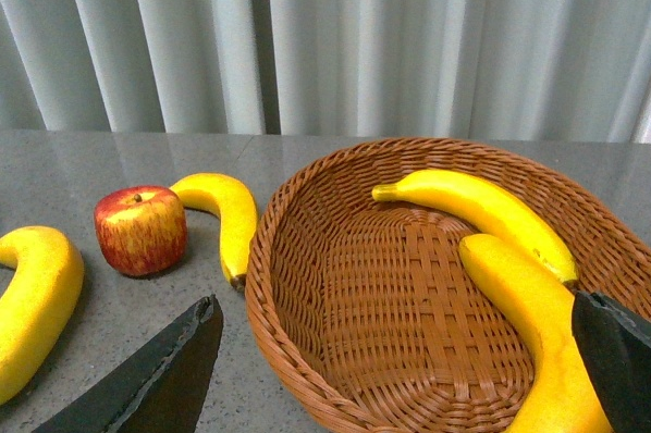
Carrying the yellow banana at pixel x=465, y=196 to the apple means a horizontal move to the left in the frame.
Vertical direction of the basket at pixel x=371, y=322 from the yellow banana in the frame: down
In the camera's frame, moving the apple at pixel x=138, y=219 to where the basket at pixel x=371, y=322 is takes 17.7 centimeters to the right, 7.0 centimeters down and 3.5 centimeters back.
